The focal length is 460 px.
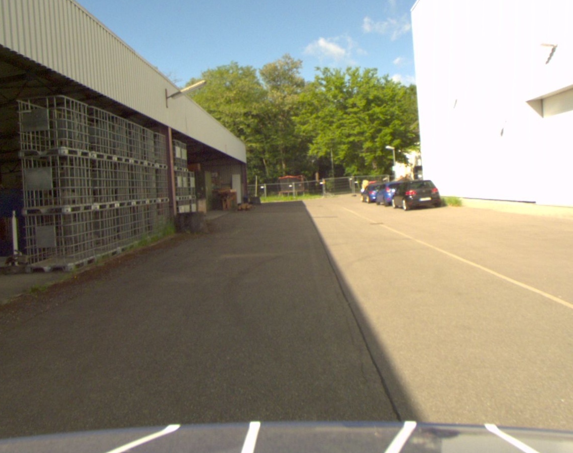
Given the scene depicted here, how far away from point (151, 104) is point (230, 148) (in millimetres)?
17565

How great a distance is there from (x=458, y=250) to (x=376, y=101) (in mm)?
43471

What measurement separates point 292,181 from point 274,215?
30.0m

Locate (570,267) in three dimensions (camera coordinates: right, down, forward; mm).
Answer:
(4903, 688, 8427)

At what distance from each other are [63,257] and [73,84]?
385 centimetres

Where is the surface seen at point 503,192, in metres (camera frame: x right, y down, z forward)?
(10.38, -1.74, 22.88)

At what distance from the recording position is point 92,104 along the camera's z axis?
17.5 meters

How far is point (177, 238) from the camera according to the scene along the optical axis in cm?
1571

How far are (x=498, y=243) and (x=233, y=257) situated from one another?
650 cm

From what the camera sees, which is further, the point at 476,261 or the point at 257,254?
the point at 257,254

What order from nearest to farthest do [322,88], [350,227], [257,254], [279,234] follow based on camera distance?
[257,254]
[279,234]
[350,227]
[322,88]

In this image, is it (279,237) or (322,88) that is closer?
(279,237)

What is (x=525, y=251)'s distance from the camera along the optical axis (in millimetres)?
10290

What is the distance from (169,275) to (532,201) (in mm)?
16952

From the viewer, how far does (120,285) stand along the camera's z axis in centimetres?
841

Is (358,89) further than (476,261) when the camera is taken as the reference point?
Yes

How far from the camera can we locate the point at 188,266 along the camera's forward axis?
10.2m

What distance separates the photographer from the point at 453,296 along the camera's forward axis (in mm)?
6951

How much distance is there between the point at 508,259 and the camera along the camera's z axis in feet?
31.7

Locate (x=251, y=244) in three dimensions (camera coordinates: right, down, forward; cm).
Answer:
(-108, 48, 1346)

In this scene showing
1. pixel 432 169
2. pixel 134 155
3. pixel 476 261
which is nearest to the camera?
pixel 476 261

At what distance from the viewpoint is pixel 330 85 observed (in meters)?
54.0

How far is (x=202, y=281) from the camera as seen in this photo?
335 inches
